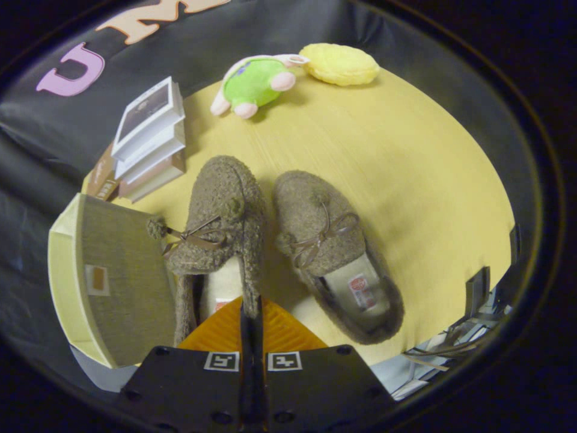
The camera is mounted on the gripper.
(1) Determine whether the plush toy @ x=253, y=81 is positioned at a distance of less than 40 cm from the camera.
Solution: Yes.
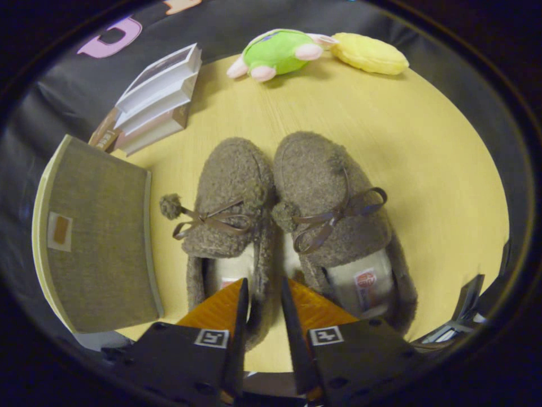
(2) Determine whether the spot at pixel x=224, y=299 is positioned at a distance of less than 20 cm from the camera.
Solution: Yes.
